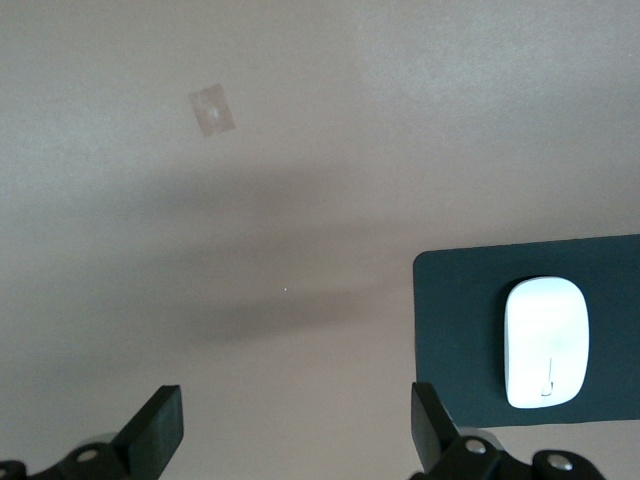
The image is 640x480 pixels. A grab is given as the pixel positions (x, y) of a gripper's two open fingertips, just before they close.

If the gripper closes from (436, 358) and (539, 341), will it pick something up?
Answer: No

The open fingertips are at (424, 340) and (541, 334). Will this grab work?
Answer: No

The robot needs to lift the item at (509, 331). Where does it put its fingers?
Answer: [[485, 346], [590, 335]]

